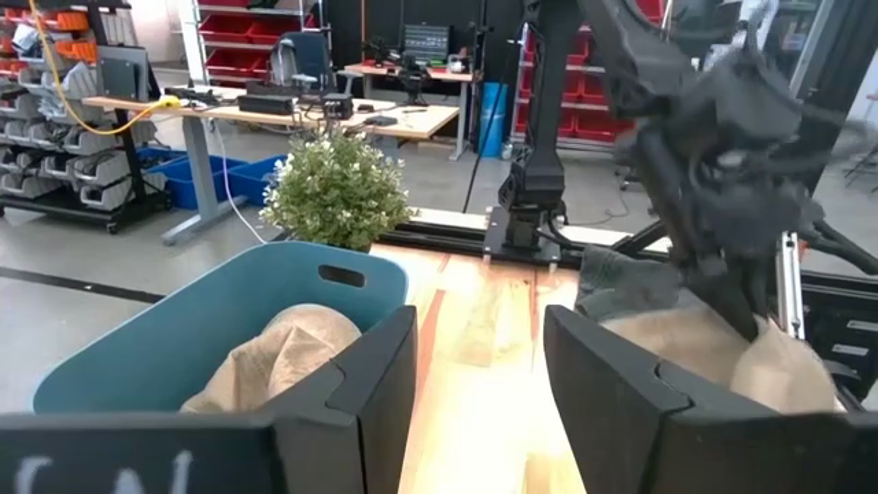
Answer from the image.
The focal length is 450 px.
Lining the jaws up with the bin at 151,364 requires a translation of 256 millimetres to the left and 160 millimetres down.
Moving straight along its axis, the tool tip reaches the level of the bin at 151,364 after 218 millimetres.
